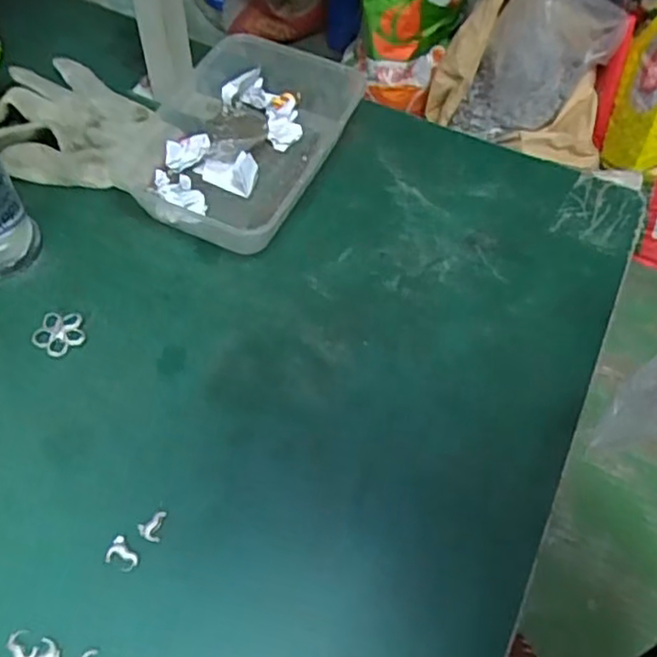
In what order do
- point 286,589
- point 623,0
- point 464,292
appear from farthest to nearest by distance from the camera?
point 623,0 → point 464,292 → point 286,589

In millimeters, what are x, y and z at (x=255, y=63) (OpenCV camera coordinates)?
(-71, -257, 644)

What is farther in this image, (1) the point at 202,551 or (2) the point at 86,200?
(2) the point at 86,200

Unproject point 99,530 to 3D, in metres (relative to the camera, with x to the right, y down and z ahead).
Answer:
(-0.148, 0.130, 0.428)

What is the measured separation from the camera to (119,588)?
0.41 m

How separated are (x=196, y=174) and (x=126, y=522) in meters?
0.32

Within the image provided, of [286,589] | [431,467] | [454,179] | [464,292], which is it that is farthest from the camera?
[454,179]

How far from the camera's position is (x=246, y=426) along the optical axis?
1.548 ft

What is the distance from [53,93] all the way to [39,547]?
438 mm

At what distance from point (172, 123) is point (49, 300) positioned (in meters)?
0.21

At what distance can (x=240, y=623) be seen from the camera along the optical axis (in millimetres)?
403

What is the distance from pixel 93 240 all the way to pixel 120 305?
7.4 cm

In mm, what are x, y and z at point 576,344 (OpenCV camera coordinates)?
(192, 12, 514)

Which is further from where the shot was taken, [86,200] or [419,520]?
[86,200]

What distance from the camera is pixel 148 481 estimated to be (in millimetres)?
448

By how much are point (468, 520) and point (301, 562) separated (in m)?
0.11

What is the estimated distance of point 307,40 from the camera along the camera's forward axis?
1900 mm

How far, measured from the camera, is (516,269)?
1.795 ft

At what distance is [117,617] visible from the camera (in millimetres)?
401

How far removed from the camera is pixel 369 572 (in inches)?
16.73

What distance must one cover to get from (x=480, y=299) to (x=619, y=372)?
34.79 inches

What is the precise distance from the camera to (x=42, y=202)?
57.5 centimetres

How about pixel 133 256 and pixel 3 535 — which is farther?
pixel 133 256
